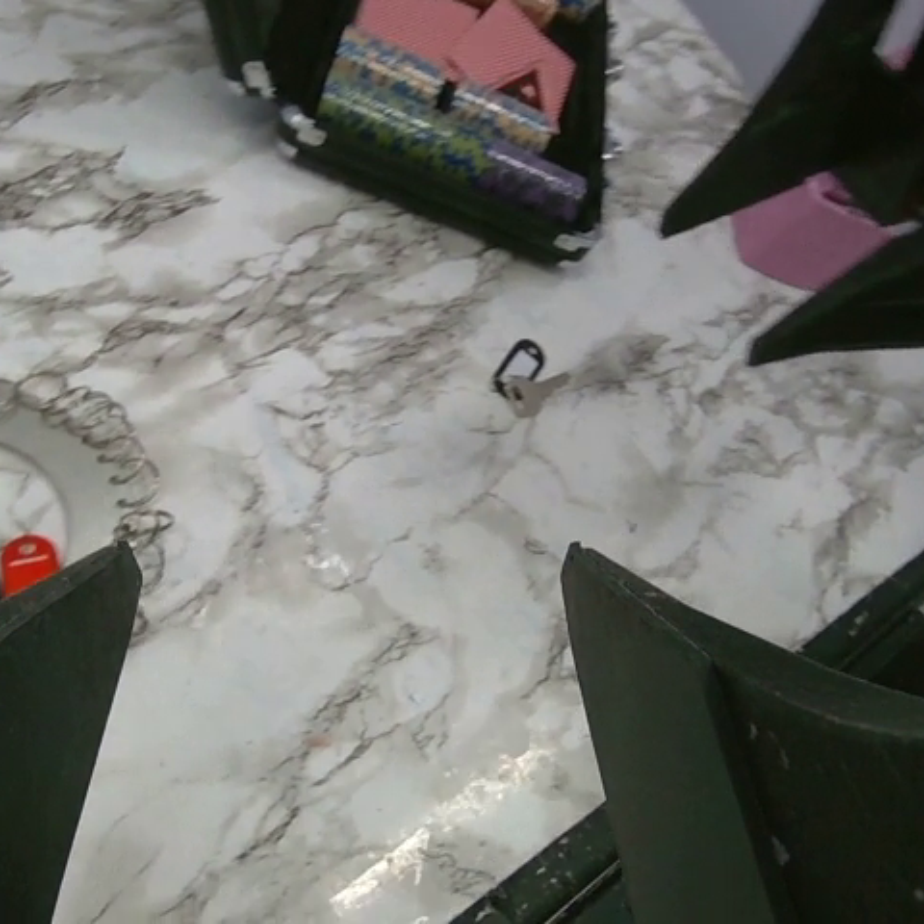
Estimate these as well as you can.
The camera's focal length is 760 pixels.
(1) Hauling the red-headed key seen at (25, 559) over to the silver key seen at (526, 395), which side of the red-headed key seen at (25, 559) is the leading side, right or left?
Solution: right
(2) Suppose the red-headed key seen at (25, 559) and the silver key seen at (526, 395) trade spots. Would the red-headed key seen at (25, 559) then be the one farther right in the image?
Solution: yes
